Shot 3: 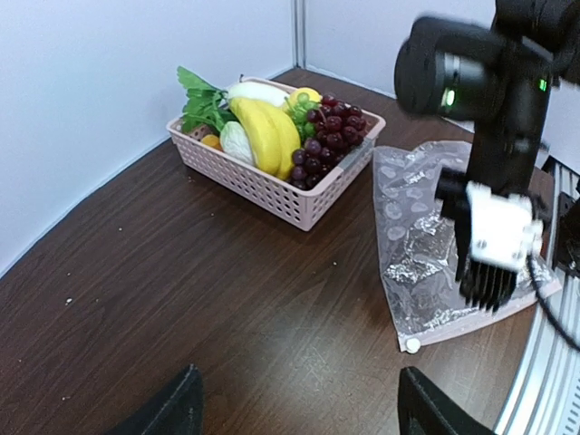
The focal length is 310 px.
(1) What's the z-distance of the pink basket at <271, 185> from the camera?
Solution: Around 0.375m.
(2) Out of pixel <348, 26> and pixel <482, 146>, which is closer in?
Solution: Pixel <482, 146> is nearer the lens.
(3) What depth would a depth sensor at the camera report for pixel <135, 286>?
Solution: 0.362m or so.
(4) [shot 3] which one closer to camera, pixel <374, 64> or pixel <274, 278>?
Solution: Looks like pixel <274, 278>.
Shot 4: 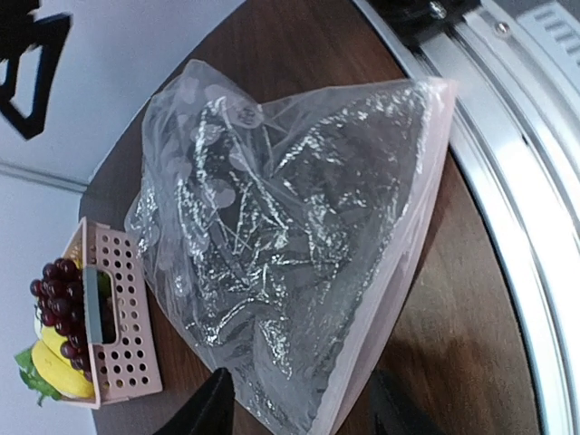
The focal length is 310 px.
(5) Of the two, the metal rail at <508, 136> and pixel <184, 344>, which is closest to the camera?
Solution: The metal rail at <508, 136>.
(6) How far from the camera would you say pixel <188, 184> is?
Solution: Depth: 0.230m.
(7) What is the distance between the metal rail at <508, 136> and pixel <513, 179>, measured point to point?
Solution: Just about 0.026m.
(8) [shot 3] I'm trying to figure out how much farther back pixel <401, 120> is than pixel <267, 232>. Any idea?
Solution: Around 0.170m, I think.
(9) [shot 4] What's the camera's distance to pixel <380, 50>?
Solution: Approximately 0.197m.
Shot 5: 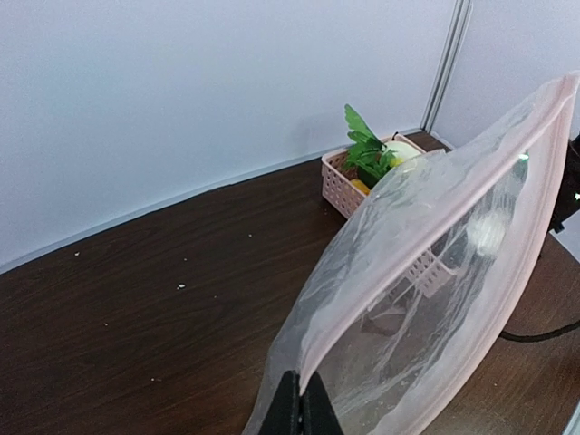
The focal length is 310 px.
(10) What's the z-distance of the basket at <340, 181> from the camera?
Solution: Approximately 0.490m.
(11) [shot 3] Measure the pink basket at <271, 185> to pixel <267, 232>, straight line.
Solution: Estimated: 0.070m.
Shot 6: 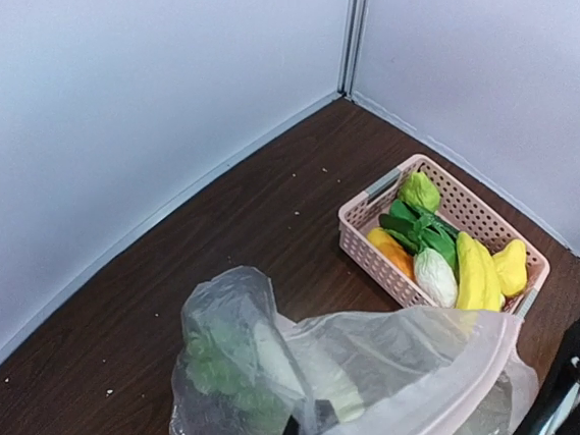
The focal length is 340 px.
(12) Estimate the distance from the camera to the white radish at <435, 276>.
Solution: The white radish at <435, 276> sits about 0.415m away.
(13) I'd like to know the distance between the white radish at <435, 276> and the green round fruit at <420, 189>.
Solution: ~0.161m
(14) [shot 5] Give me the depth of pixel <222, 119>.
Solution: 0.504m from the camera.
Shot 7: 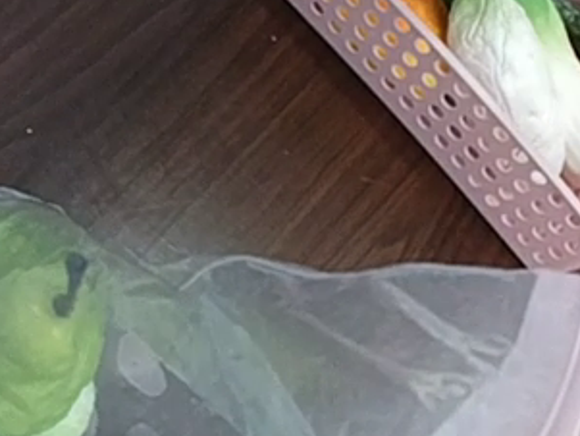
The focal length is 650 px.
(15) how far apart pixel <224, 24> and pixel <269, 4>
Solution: 0.031m or so.
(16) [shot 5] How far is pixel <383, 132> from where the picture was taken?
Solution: 0.768m.
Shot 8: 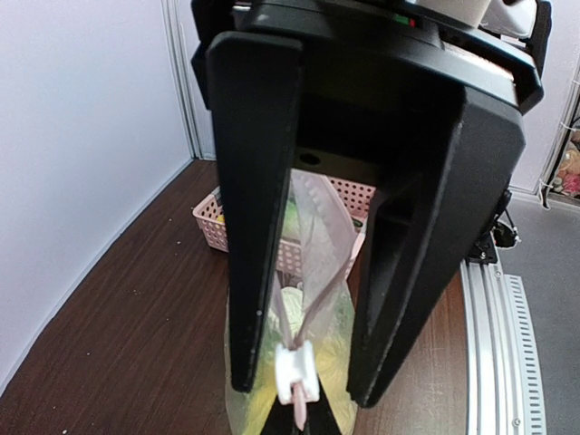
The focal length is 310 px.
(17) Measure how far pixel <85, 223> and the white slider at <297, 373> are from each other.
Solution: It's about 0.649m.
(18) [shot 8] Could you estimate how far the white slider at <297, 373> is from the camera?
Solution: That's 0.067m.
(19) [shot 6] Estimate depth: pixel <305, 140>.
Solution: The depth is 0.684m.
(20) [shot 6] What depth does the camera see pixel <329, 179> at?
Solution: It's 0.621m away.
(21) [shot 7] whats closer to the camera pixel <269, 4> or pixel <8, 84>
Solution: Pretty sure it's pixel <8, 84>.
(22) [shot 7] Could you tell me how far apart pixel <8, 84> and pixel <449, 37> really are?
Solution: I'd say 0.236m.
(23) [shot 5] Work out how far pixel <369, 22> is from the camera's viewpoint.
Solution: Its depth is about 0.511m.
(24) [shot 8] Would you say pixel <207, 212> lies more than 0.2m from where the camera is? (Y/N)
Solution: Y
